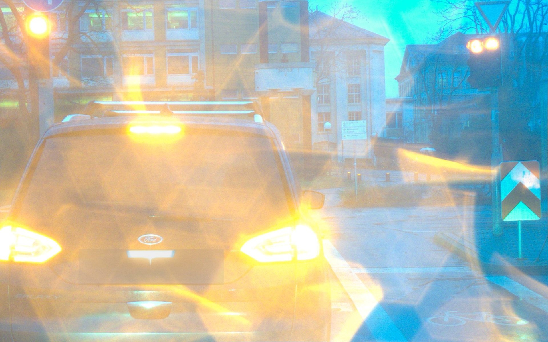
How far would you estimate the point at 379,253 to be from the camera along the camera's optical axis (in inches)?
496

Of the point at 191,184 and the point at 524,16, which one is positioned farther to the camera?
the point at 524,16

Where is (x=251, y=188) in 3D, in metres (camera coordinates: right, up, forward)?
(-0.10, -0.10, 4.76)

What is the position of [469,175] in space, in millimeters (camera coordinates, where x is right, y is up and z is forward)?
(2546, -109, 12584)

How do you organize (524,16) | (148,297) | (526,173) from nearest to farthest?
(148,297) → (526,173) → (524,16)

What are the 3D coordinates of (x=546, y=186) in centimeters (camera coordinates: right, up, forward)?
(347, -24, 1237)

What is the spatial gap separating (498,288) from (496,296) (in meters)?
0.11

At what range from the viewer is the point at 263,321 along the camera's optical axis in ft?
15.3

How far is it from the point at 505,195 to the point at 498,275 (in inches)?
39.8

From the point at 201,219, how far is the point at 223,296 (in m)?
0.38

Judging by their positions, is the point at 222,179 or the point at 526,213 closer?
the point at 222,179

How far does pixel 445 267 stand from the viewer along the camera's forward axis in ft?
41.0

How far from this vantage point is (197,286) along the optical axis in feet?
15.4

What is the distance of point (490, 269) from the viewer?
489 inches

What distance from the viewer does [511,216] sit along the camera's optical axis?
12419 mm

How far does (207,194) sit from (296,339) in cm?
82

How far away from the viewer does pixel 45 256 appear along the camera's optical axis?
4.83 meters

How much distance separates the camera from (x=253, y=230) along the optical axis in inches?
185

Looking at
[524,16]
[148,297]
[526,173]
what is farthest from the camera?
[524,16]

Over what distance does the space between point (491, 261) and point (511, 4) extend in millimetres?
4861

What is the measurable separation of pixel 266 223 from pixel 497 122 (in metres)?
8.29

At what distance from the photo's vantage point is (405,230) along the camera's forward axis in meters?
12.6

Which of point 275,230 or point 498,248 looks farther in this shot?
point 498,248
